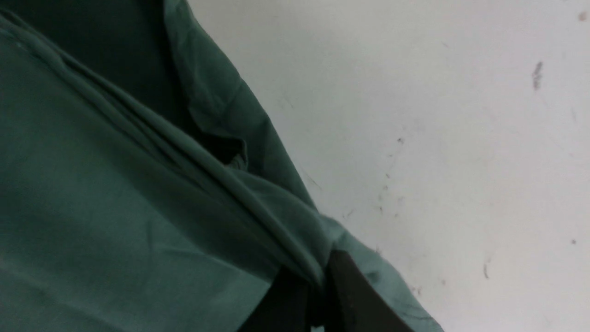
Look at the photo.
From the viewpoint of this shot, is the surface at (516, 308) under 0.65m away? Yes
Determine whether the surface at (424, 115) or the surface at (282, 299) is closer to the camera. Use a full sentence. Of the surface at (424, 115) and the surface at (282, 299), nearest the camera position is the surface at (282, 299).
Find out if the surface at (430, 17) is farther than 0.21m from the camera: Yes
